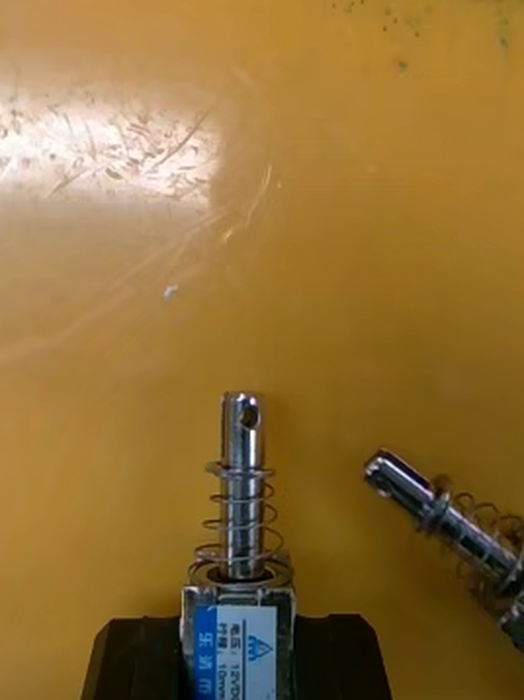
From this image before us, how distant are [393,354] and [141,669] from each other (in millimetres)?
53

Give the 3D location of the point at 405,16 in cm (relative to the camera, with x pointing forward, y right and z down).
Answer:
(10.8, 2.1, -4.8)

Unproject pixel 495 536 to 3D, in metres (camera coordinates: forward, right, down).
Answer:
(0.105, 0.031, 0.025)

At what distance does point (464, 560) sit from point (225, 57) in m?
0.077

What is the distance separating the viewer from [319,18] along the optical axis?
108mm

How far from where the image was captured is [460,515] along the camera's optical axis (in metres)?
0.105

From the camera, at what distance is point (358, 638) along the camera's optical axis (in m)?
0.098

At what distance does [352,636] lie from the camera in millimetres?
98

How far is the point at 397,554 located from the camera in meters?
0.113

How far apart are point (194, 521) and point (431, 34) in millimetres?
78

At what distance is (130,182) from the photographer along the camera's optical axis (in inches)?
4.28

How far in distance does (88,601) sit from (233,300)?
0.048 metres

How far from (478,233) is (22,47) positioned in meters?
0.071

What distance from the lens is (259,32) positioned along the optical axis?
0.353 feet

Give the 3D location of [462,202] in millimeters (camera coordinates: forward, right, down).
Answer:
(110, 29, -21)

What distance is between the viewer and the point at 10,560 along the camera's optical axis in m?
0.112

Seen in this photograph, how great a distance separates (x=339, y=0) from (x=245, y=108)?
21 mm

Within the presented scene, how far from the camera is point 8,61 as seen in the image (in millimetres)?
107
